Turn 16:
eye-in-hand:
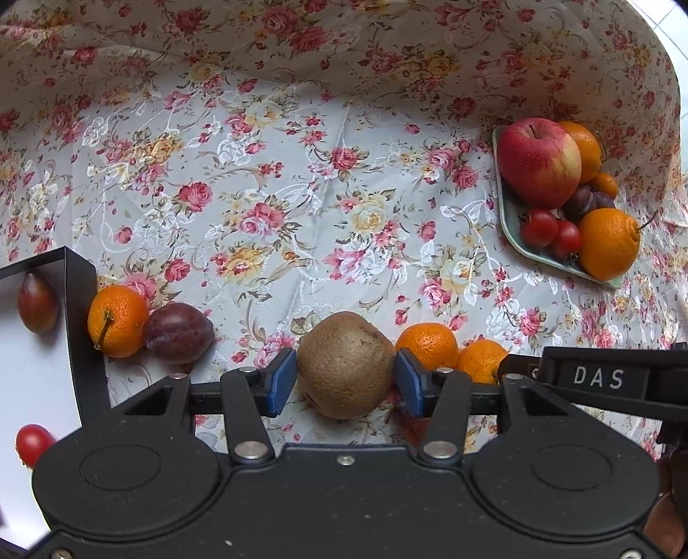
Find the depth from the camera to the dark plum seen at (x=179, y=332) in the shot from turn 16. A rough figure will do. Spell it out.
one hundred forty-nine millimetres
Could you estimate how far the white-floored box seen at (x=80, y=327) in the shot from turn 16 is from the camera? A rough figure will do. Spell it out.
one hundred thirty-three millimetres
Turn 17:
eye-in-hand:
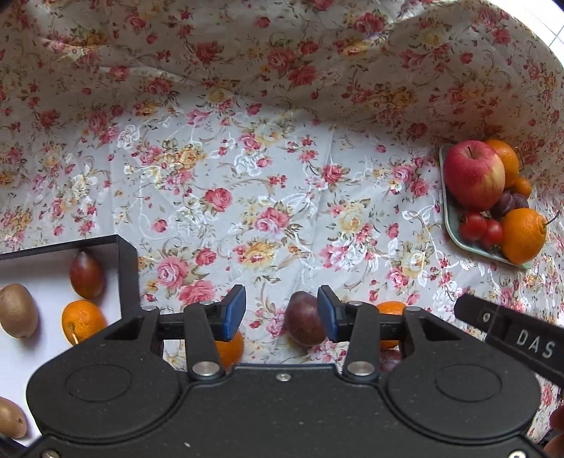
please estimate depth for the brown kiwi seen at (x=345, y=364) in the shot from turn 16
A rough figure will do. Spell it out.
one hundred thirty-nine millimetres
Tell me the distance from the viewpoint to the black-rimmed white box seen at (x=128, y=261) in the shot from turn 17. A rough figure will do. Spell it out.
one hundred seventy-eight millimetres
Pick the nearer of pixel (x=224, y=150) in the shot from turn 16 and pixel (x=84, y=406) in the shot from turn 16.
pixel (x=84, y=406) in the shot from turn 16
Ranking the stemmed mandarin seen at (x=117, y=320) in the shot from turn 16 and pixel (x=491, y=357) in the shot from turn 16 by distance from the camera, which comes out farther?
pixel (x=491, y=357) in the shot from turn 16
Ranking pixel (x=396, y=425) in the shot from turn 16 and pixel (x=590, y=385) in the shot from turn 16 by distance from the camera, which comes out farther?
pixel (x=396, y=425) in the shot from turn 16
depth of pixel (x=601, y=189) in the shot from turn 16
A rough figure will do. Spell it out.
two hundred sixty-one millimetres
